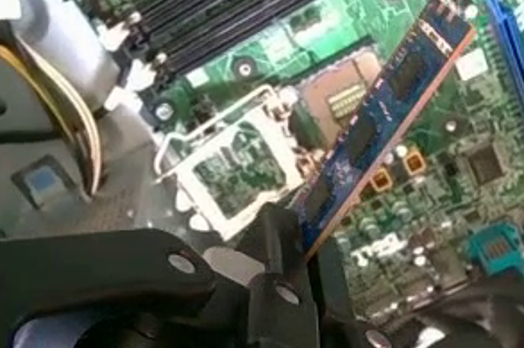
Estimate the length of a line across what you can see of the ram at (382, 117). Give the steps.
True size ≈ 5.2 cm
Opposite edges: (303, 231), (456, 13)
Size in pixels = √((456 − 303)² + (231 − 13)²) = 266 px
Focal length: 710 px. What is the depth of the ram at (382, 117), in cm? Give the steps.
Distance from the camera = focal length × true size ÷ size in pixels = 710 × 5.2 ÷ 266 = 13.9 cm
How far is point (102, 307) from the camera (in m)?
0.095
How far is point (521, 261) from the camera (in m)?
0.373
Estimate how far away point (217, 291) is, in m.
0.117
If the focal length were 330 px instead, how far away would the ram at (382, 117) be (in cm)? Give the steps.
Distance from the camera = focal length × true size ÷ size in pixels = 330 × 5.2 ÷ 266 = 6.5 cm
